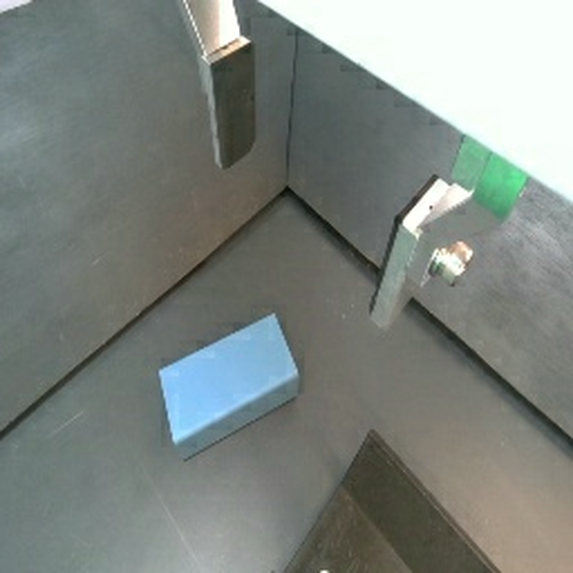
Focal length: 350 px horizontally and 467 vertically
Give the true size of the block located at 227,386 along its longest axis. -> 9.9 cm
